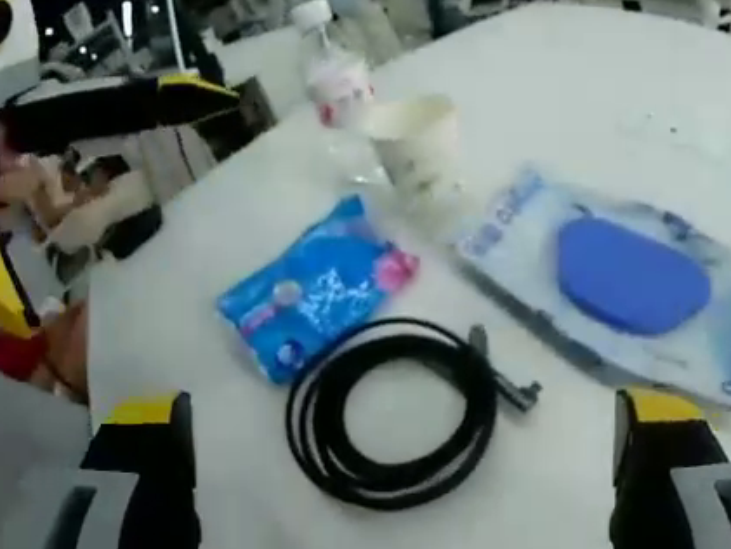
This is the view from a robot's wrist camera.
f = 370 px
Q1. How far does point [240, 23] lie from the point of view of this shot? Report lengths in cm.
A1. approx. 385cm

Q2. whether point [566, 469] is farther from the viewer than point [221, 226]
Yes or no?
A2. no

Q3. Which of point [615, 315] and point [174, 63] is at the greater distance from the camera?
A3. point [174, 63]

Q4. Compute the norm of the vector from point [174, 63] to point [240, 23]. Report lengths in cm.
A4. approx. 467cm

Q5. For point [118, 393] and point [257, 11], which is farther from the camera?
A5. point [257, 11]

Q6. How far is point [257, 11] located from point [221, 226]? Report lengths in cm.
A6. approx. 501cm

